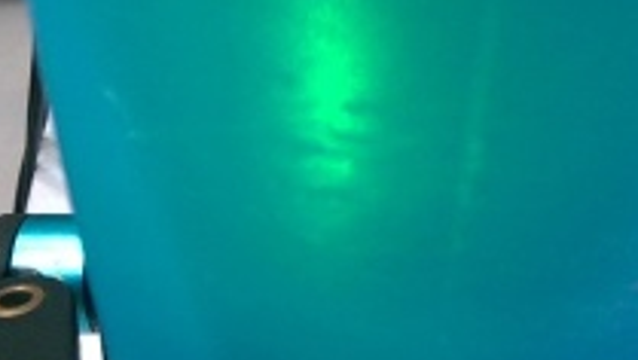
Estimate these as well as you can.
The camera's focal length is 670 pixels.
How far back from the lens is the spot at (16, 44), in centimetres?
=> About 164.5 centimetres.
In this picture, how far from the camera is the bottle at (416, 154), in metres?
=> The depth is 0.046 metres.
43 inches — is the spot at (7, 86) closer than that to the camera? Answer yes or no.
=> No
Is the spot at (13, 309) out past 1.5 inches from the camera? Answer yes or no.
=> Yes
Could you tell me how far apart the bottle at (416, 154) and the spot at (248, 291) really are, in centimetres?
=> Approximately 1.8 centimetres.
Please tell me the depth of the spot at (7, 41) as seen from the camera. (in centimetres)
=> The depth is 166.4 centimetres.
